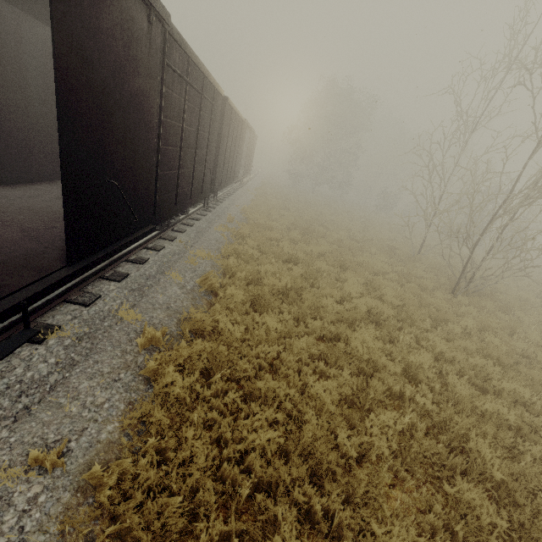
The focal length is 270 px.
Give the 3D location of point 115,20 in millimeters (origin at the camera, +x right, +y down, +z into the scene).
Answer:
(-1902, -3062, 3316)

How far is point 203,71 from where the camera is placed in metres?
6.85

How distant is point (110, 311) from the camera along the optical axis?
489 centimetres

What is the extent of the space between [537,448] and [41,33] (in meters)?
12.4

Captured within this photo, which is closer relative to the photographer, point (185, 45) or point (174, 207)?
point (185, 45)

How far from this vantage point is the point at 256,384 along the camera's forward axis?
446 cm

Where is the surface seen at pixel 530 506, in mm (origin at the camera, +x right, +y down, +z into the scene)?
(3519, 3186, 3674)

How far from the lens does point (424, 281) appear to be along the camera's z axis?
1099cm

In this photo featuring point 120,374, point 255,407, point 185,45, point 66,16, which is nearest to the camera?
point 66,16

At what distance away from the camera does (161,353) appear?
3791 mm

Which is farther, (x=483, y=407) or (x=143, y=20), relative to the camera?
(x=483, y=407)

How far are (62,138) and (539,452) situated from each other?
8.08 meters

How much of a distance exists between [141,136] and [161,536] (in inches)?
208

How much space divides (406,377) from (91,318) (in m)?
6.38

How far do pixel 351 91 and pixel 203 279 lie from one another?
33733 millimetres

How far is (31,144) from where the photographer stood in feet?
20.7

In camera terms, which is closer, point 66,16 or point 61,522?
point 61,522

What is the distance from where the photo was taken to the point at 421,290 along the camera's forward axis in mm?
11023

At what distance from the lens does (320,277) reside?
9.24 metres

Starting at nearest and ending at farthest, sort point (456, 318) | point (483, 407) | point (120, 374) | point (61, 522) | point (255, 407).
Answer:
point (61, 522), point (120, 374), point (255, 407), point (483, 407), point (456, 318)

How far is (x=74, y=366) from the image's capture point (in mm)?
3779

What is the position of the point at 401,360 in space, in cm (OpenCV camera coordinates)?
(301, 206, 624)

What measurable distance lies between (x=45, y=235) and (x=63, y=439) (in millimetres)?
2949
